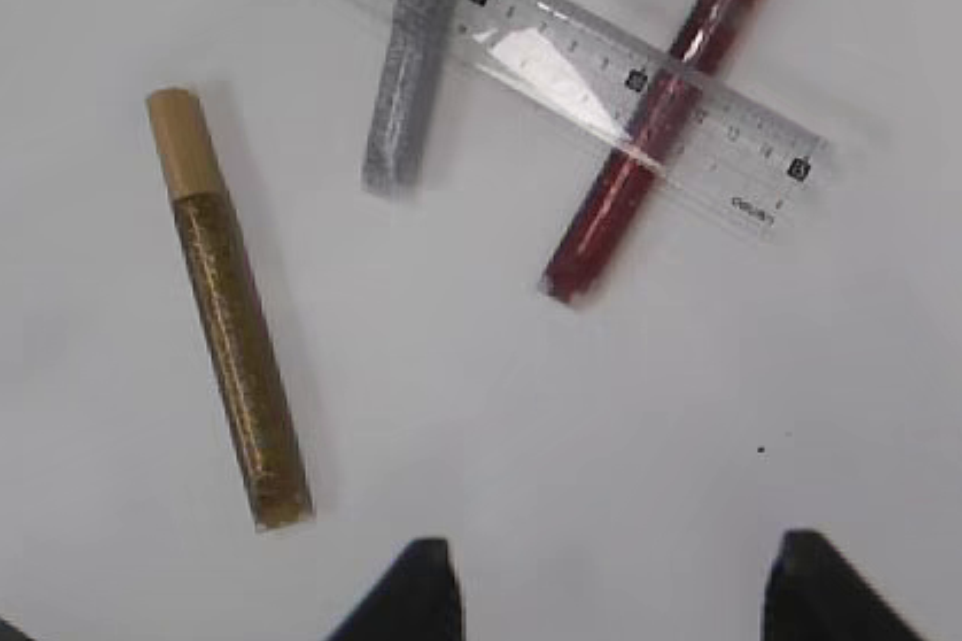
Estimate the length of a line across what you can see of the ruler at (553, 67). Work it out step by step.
Physical size ≈ 2.8 cm
Endpoints: (535, 101), (584, 10)
Size in the image = √((584 − 535)² + (101 − 10)²) = 103 px
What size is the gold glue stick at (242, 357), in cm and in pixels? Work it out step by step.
Physical size ≈ 12.9 cm
Endpoints: (172, 90), (287, 525)
Size in the image = √((287 − 172)² + (525 − 90)²) = 450 px
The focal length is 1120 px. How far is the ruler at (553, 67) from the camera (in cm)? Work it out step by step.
Distance from the camera = focal length × physical size ÷ size in the image = 1120 × 2.8 ÷ 103 = 30.4 cm
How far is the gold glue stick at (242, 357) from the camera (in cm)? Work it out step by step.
Distance from the camera = focal length × physical size ÷ size in the image = 1120 × 12.9 ÷ 450 = 32.1 cm
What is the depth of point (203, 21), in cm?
33.8
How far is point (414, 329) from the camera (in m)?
0.326
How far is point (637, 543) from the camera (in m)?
0.314
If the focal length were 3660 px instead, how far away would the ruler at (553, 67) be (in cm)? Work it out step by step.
Distance from the camera = focal length × physical size ÷ size in the image = 3660 × 2.8 ÷ 103 = 99.5 cm
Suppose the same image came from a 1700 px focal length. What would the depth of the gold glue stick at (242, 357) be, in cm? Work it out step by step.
Distance from the camera = focal length × physical size ÷ size in the image = 1700 × 12.9 ÷ 450 = 48.7 cm
